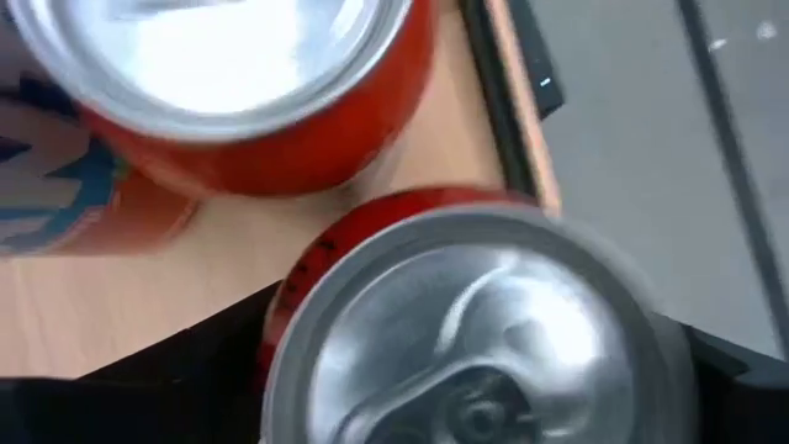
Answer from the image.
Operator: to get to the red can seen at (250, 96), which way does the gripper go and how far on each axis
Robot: left: 0.031 m; up: 0.052 m; back: 0.034 m
